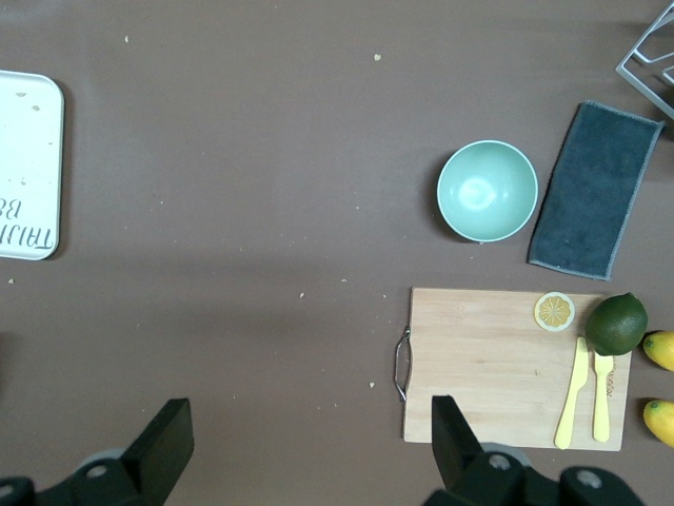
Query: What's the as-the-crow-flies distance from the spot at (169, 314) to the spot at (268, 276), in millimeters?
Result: Approximately 163 mm
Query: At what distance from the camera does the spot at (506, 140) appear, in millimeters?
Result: Approximately 583 mm
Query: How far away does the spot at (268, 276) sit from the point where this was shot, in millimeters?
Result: Approximately 606 mm
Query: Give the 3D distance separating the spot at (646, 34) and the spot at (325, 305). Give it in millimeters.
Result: Approximately 577 mm
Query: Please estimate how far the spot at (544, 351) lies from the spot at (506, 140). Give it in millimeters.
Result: Approximately 313 mm
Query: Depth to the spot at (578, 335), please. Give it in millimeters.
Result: Approximately 594 mm
